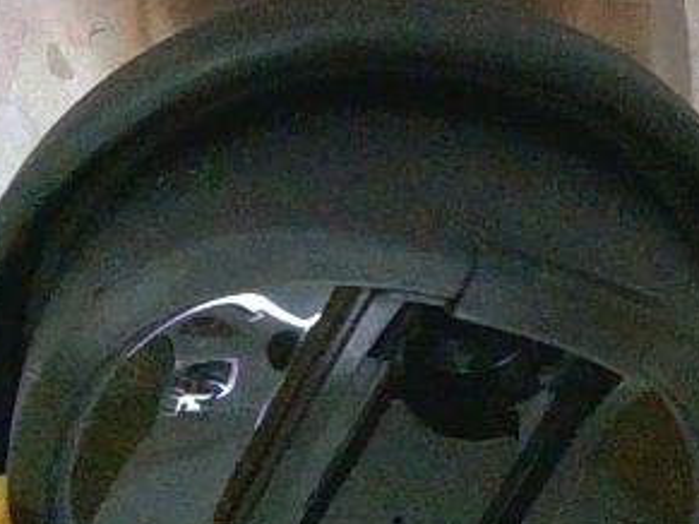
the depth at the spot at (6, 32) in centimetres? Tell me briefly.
It's about 16.6 centimetres away.
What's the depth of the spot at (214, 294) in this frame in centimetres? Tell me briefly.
The spot at (214, 294) sits about 7.3 centimetres away.
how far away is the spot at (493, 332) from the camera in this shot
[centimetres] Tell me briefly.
About 7.4 centimetres from the camera.
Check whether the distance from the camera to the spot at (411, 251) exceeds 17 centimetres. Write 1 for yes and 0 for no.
0
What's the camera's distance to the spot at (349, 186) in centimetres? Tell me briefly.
Close to 7.5 centimetres.
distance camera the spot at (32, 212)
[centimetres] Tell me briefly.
About 8.5 centimetres.
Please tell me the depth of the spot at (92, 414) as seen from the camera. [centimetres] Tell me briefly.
Depth: 7.9 centimetres.
